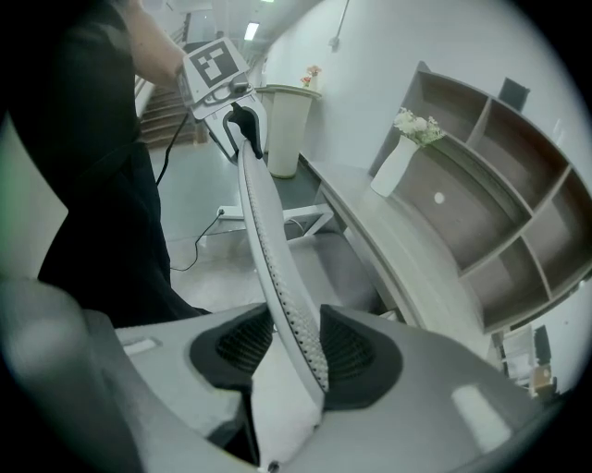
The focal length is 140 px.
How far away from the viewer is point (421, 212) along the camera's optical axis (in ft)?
1.773

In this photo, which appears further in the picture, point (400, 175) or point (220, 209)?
point (220, 209)

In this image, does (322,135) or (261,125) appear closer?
(261,125)

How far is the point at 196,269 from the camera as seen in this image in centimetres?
87.1

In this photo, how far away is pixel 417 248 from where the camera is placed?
0.359m

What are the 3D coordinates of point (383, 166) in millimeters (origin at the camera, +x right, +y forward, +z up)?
(347, 473, 280)

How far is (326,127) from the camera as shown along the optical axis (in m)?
1.053

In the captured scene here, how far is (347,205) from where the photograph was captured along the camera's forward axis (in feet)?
1.343

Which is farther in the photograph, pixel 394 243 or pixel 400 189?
pixel 400 189

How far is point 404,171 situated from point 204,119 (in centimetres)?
62.1

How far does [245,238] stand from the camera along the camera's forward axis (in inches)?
35.12

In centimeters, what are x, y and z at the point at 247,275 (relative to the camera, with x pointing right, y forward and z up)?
(-35.2, 93.6, -28.0)

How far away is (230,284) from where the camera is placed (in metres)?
0.874

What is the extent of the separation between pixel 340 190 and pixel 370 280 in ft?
1.874

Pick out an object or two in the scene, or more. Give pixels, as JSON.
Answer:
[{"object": "backrest", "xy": [263, 222]}]

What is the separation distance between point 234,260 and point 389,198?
40.94 inches

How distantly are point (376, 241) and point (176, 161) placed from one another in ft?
6.866

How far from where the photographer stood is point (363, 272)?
0.765m
